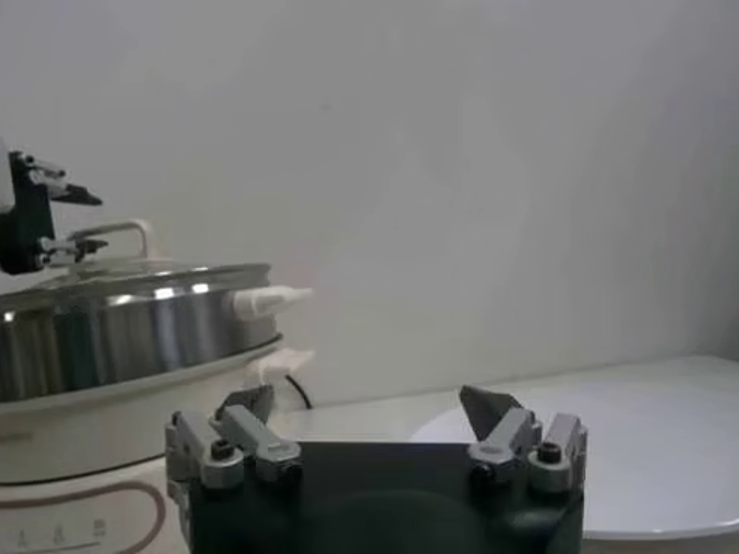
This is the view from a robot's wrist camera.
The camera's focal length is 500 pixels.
Prompt: Compare the depth of the spot at pixel (98, 414) and the spot at pixel (166, 63). Which is farther?
Response: the spot at pixel (166, 63)

Prompt: Compare the depth of the spot at pixel (625, 274) and the spot at pixel (285, 356). Which is farther?
Response: the spot at pixel (625, 274)

Prompt: Let me know the depth of the spot at pixel (620, 327).
Response: around 76.8 cm

Prompt: What's the straight distance from the spot at pixel (620, 327) over to the spot at pixel (479, 103)?
Response: around 39.8 cm

Prompt: Distance, the spot at pixel (625, 274) to the spot at pixel (98, 414)?
Response: around 72.3 cm

Prompt: depth of the spot at pixel (357, 191)
Response: around 76.2 cm

Prompt: Roughly how far is the spot at pixel (285, 356) from the spot at pixel (166, 63) in the actual scene?
Response: around 57.2 cm

